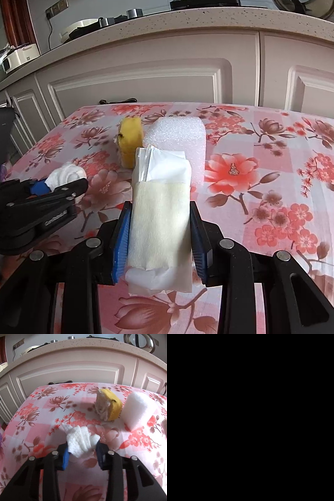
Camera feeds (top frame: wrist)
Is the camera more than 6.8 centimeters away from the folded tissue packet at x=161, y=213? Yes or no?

yes

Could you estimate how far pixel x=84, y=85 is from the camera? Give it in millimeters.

500 millimeters

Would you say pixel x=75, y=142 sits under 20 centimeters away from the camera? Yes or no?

no

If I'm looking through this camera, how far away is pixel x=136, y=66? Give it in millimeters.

407 millimeters

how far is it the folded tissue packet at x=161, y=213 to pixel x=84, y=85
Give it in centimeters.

54.1 centimeters

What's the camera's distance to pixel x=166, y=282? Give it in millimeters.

92 millimeters

